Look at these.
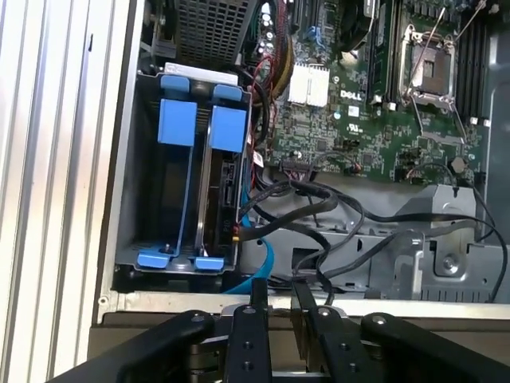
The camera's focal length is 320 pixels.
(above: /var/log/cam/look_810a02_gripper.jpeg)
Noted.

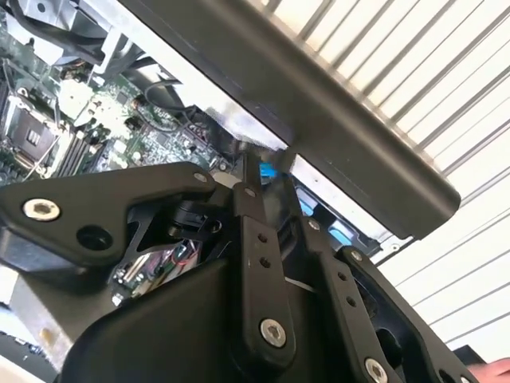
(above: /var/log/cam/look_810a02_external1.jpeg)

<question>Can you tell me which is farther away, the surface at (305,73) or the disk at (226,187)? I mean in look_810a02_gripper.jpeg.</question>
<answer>the surface at (305,73)</answer>
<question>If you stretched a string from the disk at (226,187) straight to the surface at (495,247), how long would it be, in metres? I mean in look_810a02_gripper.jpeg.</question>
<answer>0.281 m</answer>
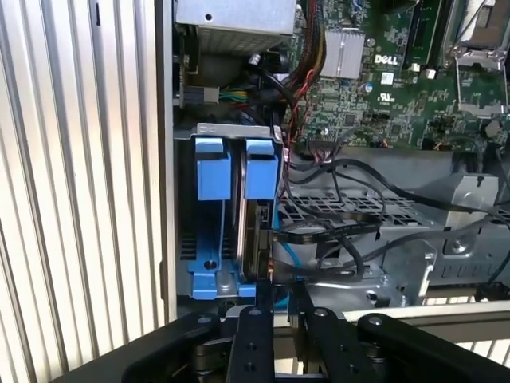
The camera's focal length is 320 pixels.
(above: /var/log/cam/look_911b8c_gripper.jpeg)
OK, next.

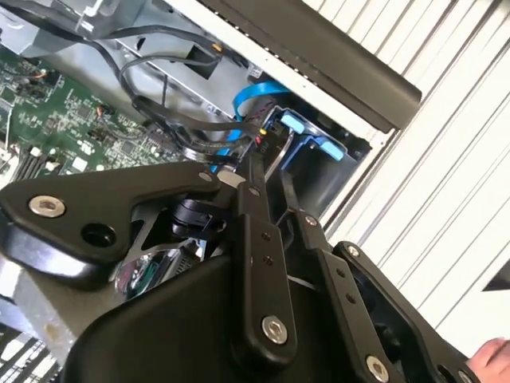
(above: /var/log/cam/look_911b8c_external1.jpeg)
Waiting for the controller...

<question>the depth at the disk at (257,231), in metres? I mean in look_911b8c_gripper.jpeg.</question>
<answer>0.218 m</answer>
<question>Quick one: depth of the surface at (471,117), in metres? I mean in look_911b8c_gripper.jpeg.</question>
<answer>0.364 m</answer>
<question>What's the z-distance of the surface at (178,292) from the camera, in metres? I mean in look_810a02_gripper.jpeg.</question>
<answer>0.173 m</answer>
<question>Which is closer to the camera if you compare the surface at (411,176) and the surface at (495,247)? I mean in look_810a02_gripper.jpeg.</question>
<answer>the surface at (495,247)</answer>
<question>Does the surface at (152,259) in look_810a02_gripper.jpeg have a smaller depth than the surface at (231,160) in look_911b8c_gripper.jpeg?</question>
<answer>yes</answer>
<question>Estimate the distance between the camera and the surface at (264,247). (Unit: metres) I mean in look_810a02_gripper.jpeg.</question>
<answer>0.255 m</answer>
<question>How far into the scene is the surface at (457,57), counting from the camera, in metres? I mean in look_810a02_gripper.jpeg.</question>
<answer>0.395 m</answer>
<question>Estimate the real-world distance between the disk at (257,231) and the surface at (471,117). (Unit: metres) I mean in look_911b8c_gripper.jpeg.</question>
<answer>0.313 m</answer>
